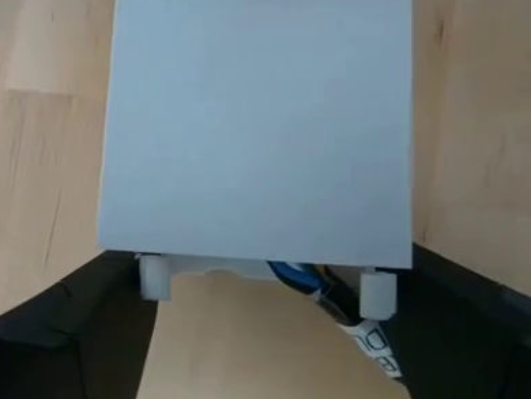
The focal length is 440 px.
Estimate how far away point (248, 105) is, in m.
0.078
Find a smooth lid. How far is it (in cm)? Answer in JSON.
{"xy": [259, 89], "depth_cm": 7.8}
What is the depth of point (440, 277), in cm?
7.9
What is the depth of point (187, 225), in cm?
7.7
